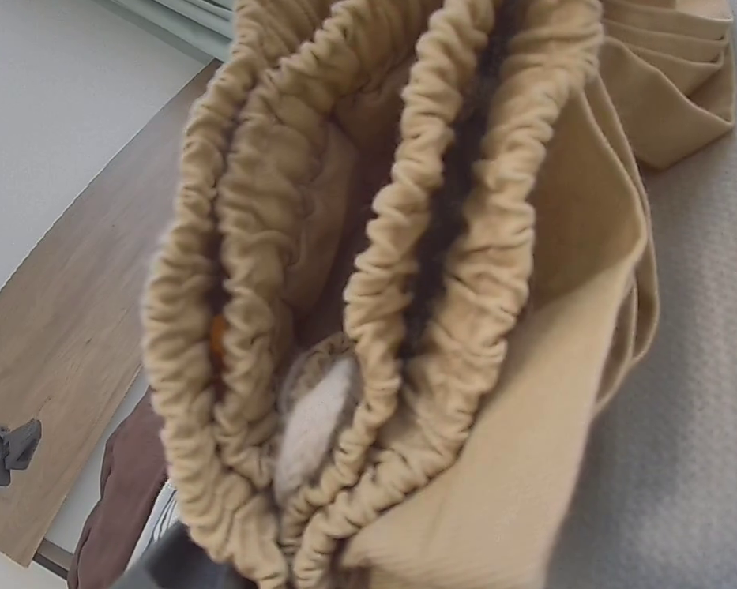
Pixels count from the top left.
- Depth of the spot at x=20, y=363 from the viewer?
- 73.2 cm
- Give the 3D distance separating the spot at x=16, y=62 and the spot at x=140, y=140.
- 55.9 cm
- Please report the distance between the lens and the spot at x=140, y=140.
- 100.0 cm
- Camera distance of the spot at x=54, y=292?
- 80.7 cm
- What's the depth to the spot at x=103, y=418?
- 79.3 cm
- What's the range from the camera to the spot at x=137, y=501?
- 36.1 cm
